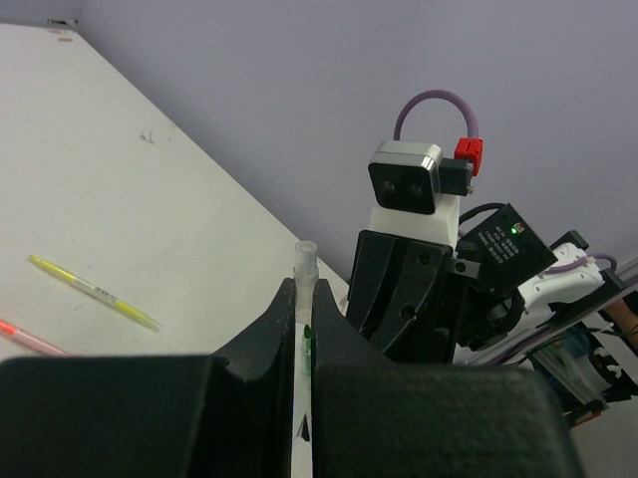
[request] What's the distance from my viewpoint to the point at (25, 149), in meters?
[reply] 0.461 meters
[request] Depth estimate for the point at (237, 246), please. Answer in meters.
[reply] 0.612 meters
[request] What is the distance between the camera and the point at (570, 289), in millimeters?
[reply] 440 millimeters
